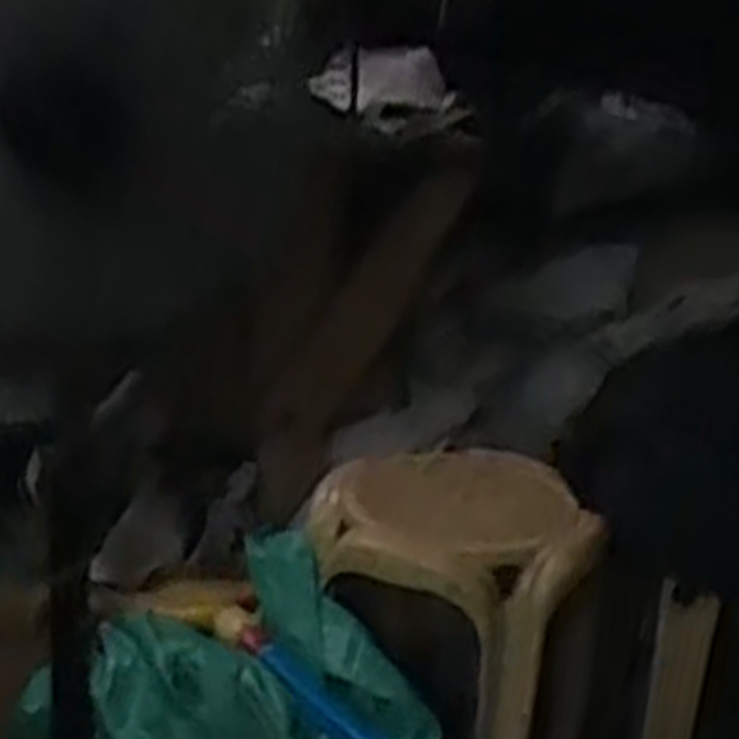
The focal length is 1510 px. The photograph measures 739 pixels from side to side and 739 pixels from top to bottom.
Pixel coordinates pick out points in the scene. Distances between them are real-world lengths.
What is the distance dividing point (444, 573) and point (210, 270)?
1.873 ft

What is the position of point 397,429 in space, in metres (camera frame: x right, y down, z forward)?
(0.038, 0.083, 2.063)

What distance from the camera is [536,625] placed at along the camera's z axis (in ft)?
5.03

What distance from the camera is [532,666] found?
157.6cm

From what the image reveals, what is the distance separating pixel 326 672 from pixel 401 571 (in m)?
0.13

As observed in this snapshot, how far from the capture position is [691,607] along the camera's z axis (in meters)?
1.67

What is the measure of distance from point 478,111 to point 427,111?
7.8 centimetres

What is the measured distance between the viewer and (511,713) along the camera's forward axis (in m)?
1.60

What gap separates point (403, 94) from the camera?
202.6 centimetres

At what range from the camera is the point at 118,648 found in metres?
1.60

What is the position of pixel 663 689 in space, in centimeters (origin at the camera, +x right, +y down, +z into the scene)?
(34.0, 37.0, 171.8)

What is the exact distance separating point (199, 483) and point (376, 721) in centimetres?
51.0

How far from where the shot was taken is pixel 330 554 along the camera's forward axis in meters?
1.61

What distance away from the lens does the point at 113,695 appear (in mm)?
1566

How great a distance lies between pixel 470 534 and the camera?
1.58m

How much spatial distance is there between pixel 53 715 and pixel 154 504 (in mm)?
327

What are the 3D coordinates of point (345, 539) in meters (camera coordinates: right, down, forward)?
(-0.026, 0.182, 1.598)
